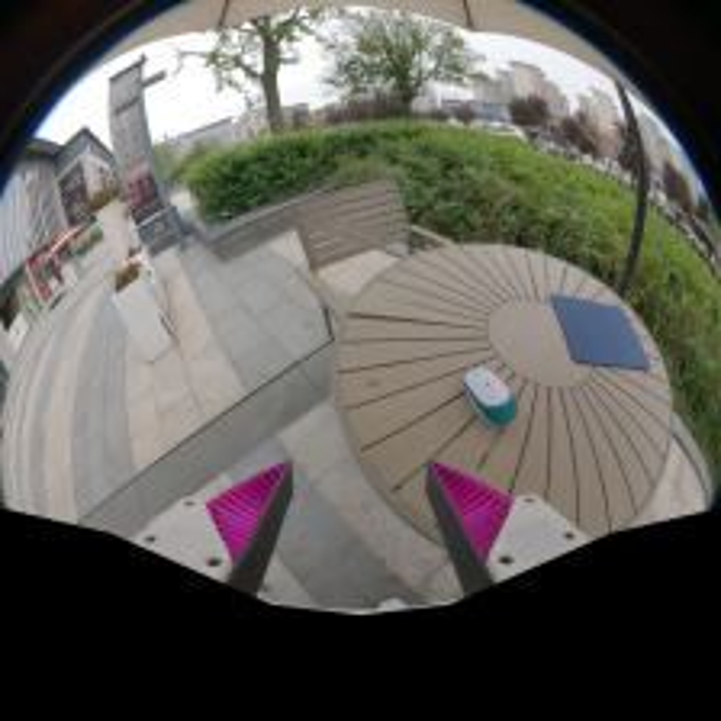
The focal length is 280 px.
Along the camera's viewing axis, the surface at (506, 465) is 12.7 inches out.
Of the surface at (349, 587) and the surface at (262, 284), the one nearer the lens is the surface at (349, 587).
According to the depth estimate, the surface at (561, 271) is 23.8 inches from the camera.
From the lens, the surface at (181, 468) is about 45.6 inches away.
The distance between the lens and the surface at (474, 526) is 3.4 inches.
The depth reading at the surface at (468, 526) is 3.4 inches.
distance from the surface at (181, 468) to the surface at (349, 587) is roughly 39.5 inches
